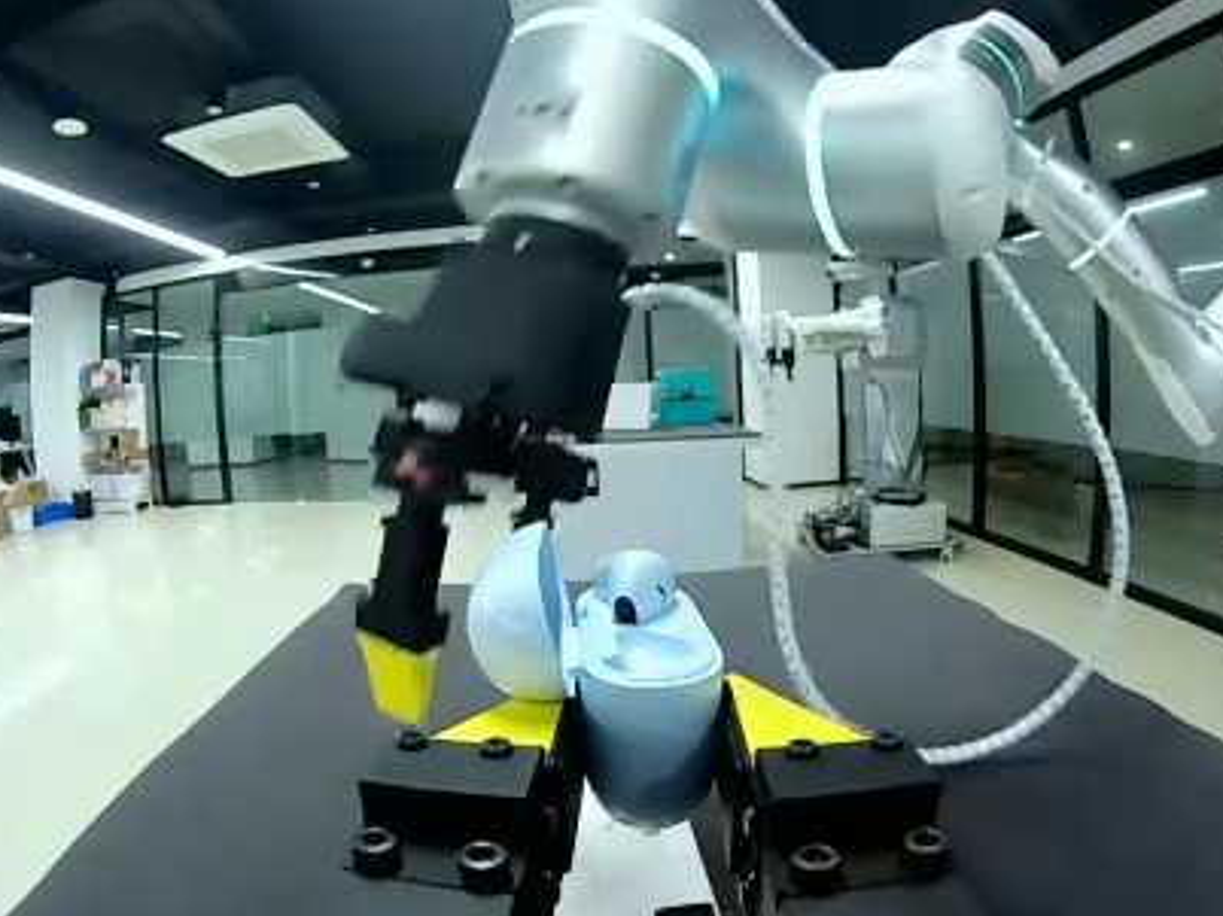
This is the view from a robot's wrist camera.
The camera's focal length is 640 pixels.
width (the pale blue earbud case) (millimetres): 25
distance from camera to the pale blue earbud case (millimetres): 98
